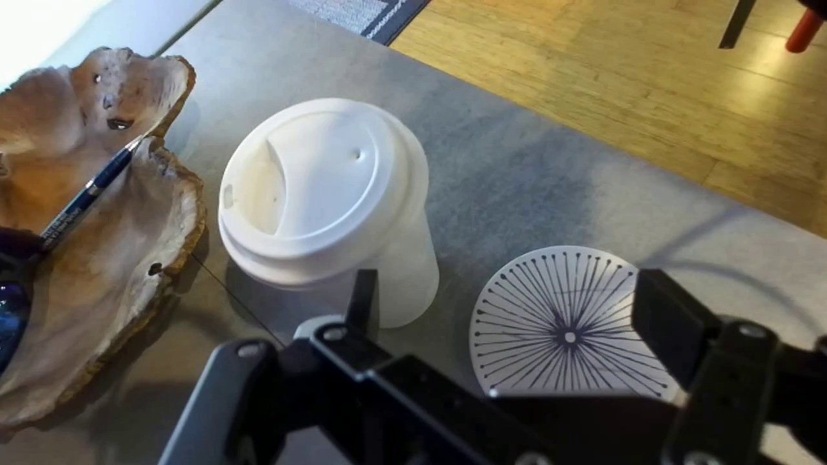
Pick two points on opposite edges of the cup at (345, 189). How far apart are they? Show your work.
Real size ≈ 7.9 cm
Edge pixels: (307, 291), (377, 107)
Size in the image = √((377 - 307)² + (291 - 107)²) = 197 px
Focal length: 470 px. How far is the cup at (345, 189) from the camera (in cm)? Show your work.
Distance = focal length · real size / size in the image = 470 · 7.9 / 197 = 18.8 cm
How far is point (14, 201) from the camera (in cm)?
36.4
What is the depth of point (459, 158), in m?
0.32
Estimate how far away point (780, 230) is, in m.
0.25
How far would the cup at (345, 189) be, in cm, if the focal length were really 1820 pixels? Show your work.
Distance = focal length · real size / size in the image = 1820 · 7.9 / 197 = 73.0 cm
